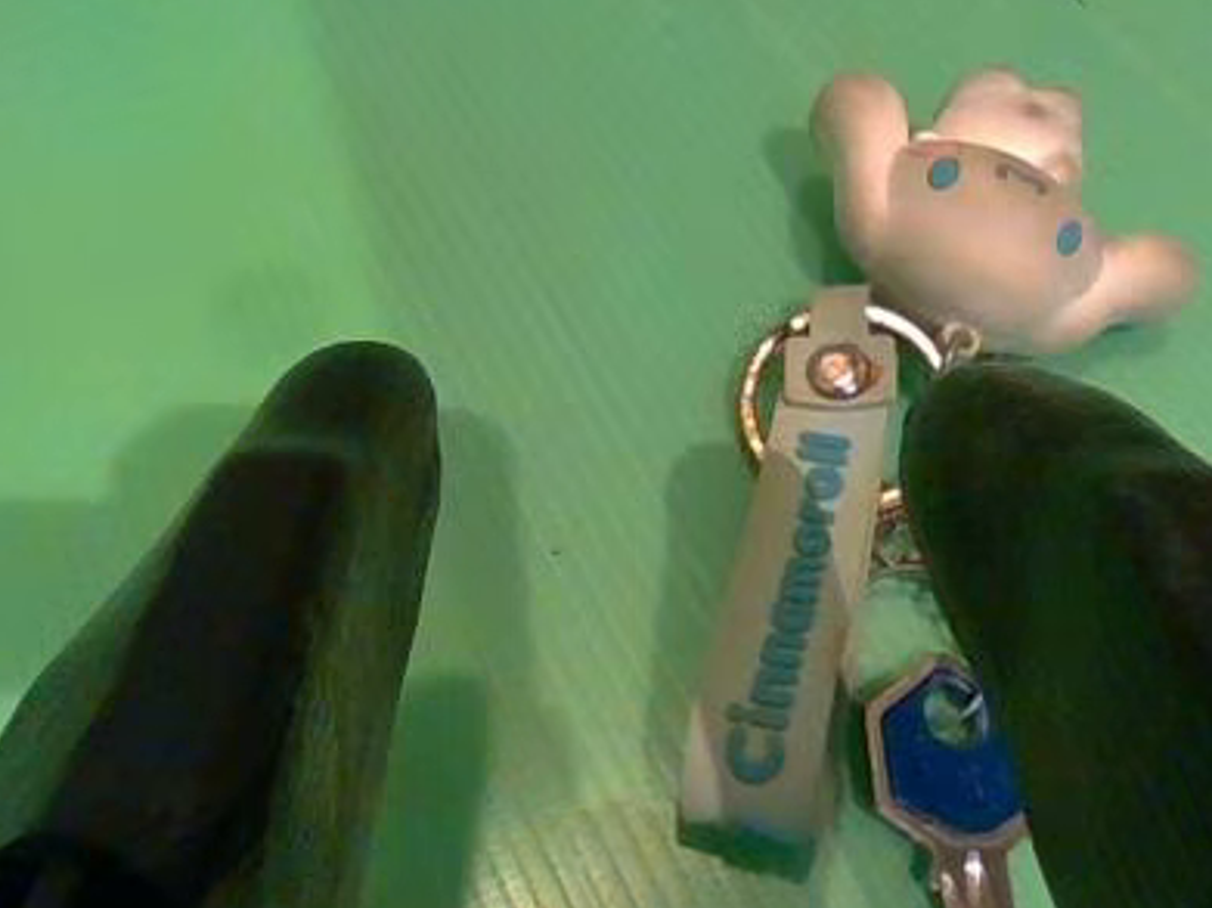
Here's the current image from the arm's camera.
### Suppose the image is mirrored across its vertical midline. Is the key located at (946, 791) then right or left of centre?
left

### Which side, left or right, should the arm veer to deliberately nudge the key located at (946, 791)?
right

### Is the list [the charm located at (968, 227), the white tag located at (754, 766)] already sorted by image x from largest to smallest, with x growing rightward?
yes

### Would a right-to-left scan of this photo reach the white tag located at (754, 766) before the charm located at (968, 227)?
no

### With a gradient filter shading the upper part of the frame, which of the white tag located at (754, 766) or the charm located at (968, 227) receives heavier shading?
the charm

